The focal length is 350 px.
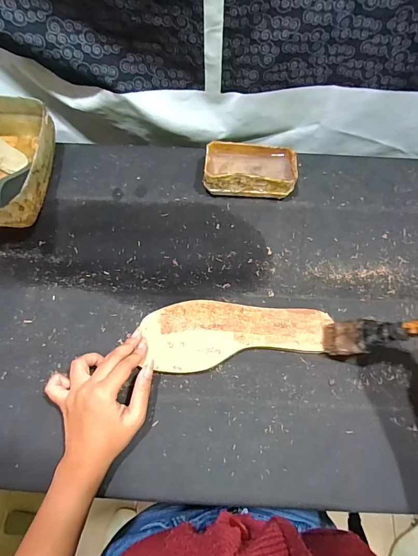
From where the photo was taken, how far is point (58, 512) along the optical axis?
12.51 inches

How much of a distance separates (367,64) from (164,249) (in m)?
0.498

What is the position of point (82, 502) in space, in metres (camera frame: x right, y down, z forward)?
(-0.118, 0.210, 0.325)

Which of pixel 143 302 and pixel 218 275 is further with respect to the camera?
pixel 218 275

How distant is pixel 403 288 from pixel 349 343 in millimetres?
161

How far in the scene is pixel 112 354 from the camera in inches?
14.84

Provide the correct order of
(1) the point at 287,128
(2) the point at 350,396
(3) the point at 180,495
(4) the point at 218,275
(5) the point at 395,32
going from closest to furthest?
(3) the point at 180,495
(2) the point at 350,396
(4) the point at 218,275
(5) the point at 395,32
(1) the point at 287,128

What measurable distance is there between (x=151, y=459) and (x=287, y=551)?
177 mm

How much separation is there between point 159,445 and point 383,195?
449 millimetres

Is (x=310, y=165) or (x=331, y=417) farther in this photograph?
(x=310, y=165)

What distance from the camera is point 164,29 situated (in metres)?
0.556

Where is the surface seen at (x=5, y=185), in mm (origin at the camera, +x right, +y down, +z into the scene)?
(-229, -105, 394)

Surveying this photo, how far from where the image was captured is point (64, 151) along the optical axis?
0.532 m

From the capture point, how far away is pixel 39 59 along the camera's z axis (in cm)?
58.7

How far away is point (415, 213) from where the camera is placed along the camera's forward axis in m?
0.505

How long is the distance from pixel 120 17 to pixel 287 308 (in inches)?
20.72

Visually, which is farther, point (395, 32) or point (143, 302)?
point (395, 32)

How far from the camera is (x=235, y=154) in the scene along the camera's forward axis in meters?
0.508

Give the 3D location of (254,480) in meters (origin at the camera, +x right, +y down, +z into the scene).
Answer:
(0.047, 0.210, 0.362)

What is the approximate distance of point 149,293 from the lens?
0.448 metres

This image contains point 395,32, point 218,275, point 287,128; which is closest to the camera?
point 218,275

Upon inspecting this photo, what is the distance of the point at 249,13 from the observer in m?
0.532

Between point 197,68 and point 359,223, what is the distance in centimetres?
39.2
